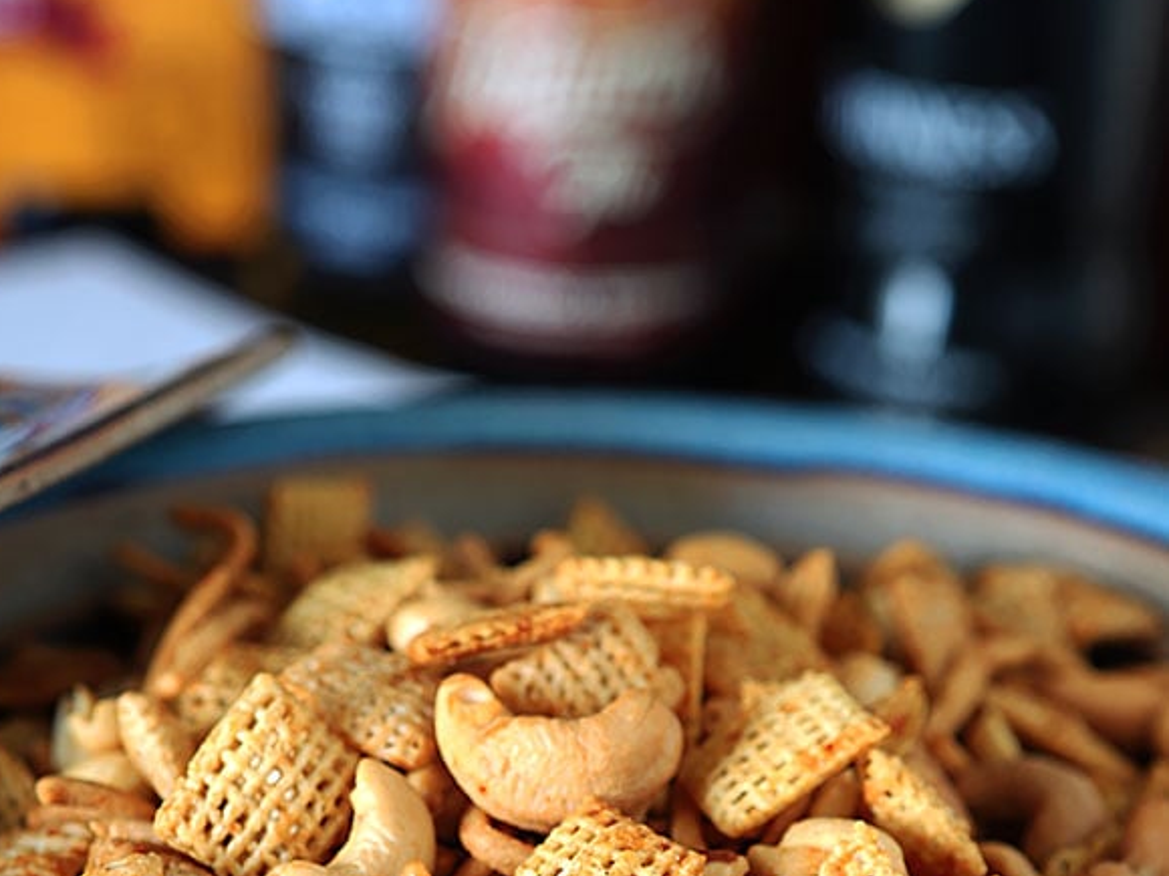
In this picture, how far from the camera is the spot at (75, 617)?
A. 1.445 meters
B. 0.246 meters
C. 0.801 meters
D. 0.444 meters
D
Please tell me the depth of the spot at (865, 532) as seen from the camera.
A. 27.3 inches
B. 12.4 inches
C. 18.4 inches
C
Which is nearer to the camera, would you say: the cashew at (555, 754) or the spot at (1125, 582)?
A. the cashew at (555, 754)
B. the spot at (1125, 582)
A
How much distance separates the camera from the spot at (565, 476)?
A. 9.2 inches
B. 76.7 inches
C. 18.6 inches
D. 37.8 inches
C
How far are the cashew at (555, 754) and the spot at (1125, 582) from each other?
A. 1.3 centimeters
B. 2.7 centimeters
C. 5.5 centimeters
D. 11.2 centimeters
D
